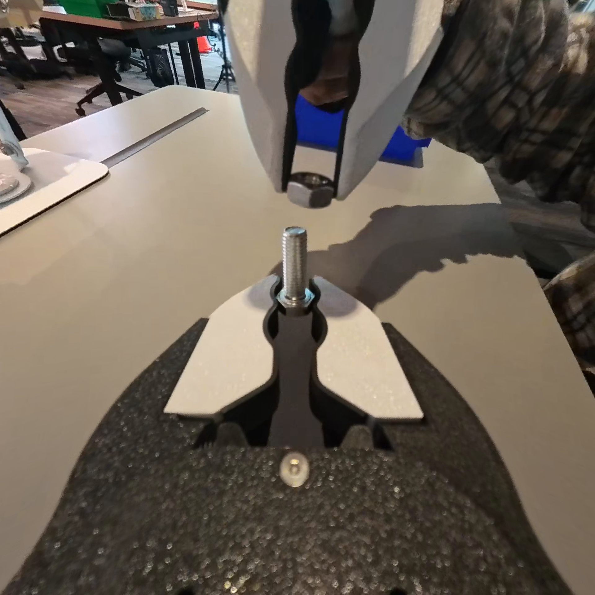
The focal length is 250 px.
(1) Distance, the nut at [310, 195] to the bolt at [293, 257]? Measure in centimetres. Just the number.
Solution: 2.5
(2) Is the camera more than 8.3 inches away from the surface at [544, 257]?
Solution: Yep
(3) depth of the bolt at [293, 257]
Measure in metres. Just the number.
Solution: 0.102
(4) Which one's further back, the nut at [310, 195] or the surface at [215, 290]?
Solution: surface at [215, 290]
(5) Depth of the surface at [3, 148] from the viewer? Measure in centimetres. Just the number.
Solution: 32.7
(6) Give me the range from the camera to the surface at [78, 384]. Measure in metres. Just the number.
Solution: 0.177
